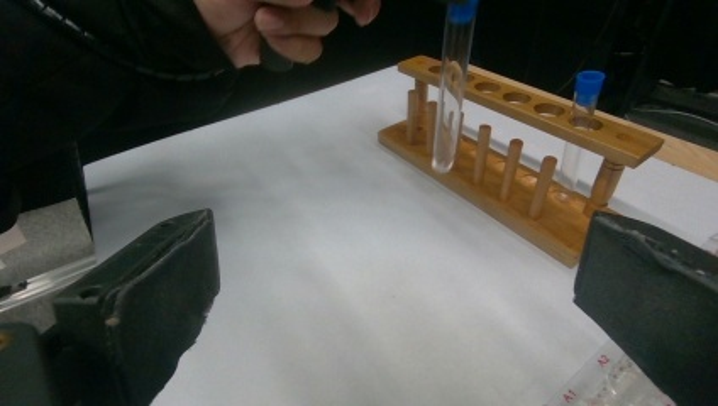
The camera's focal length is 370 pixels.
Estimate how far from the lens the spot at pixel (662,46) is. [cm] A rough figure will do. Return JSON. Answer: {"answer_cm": 142}
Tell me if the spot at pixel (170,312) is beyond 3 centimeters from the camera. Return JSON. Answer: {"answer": true}
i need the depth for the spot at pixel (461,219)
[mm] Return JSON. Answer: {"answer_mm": 325}
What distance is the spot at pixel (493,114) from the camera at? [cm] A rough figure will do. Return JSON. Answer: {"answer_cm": 46}
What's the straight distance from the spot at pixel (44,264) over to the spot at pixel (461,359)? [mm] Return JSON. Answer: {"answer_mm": 1521}
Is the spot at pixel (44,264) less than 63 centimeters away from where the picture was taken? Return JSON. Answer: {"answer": false}
